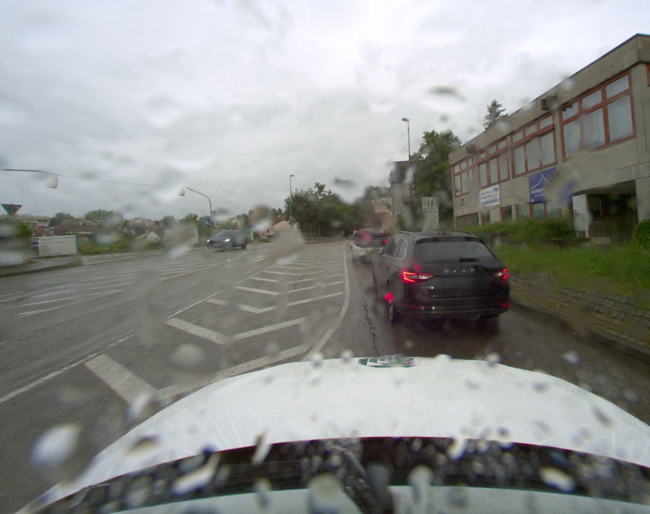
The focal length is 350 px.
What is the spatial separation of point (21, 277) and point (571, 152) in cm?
2330

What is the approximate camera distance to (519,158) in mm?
17323

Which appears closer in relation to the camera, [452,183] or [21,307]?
[21,307]

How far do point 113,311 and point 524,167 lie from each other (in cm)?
1814

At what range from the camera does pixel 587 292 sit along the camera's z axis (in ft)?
16.5

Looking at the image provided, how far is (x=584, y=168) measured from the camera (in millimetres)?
12669

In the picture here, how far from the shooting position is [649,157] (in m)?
9.95

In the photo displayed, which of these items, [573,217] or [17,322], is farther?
[573,217]

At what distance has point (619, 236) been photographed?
553 inches

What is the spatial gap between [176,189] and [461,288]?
1545 inches

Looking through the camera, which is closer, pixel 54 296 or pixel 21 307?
pixel 21 307

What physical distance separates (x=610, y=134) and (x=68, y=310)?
17276 millimetres

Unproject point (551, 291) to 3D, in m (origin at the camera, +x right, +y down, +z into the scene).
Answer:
(4.19, 0.64, 5.89)

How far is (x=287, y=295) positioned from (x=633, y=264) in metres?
6.90

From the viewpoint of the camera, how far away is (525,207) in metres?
17.1

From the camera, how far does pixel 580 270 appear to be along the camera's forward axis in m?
5.71

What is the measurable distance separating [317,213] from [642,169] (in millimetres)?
49165

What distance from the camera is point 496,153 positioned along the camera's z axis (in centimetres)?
1880

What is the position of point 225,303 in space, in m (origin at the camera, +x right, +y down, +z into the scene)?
(-2.04, 0.95, 8.07)

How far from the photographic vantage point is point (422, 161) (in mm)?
29692

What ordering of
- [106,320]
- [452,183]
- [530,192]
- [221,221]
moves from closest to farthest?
[106,320] → [530,192] → [452,183] → [221,221]

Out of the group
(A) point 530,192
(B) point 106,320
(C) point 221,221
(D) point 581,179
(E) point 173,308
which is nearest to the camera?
(B) point 106,320

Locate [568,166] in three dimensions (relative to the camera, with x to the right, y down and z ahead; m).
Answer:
(10.74, -3.89, 13.47)
